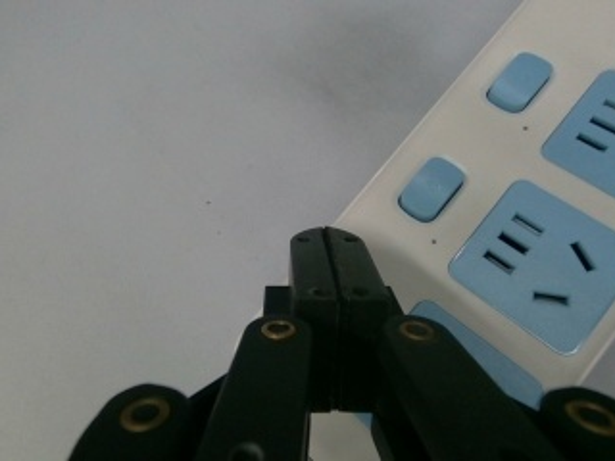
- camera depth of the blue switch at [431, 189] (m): 0.12
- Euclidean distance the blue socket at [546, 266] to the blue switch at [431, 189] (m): 0.03
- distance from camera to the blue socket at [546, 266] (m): 0.11
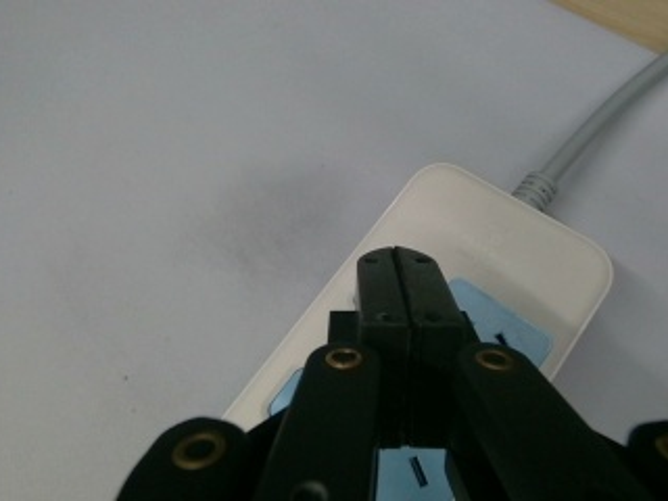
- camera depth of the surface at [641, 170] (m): 0.17
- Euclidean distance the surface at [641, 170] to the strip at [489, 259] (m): 0.08
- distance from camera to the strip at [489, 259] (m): 0.14
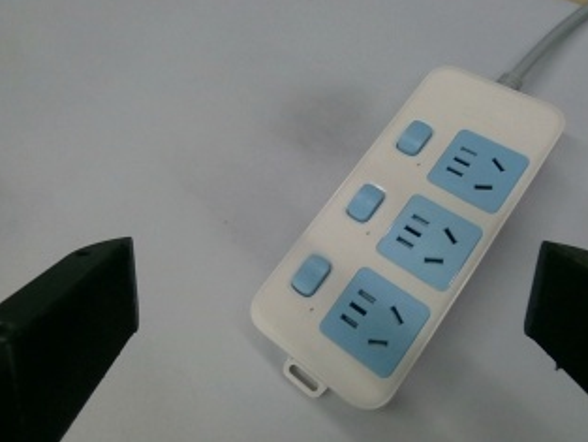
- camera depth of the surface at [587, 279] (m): 0.08
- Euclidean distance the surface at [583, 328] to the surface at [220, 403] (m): 0.16
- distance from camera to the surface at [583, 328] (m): 0.08
